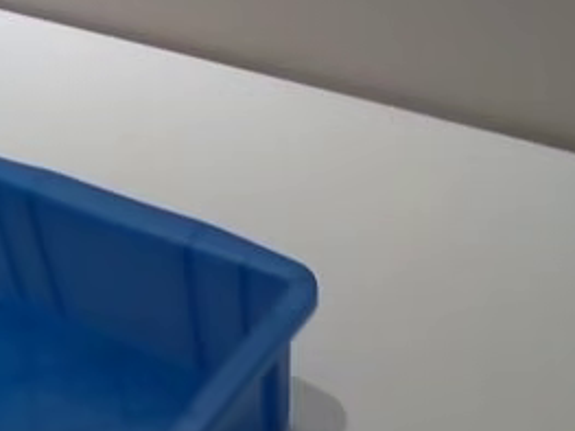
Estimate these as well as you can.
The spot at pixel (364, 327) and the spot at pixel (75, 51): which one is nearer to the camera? The spot at pixel (364, 327)
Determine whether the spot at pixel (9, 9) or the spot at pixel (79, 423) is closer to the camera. The spot at pixel (79, 423)
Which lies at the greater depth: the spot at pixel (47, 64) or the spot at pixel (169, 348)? The spot at pixel (47, 64)
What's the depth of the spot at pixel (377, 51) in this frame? 0.513 m
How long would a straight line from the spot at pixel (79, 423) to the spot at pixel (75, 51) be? 0.319 m
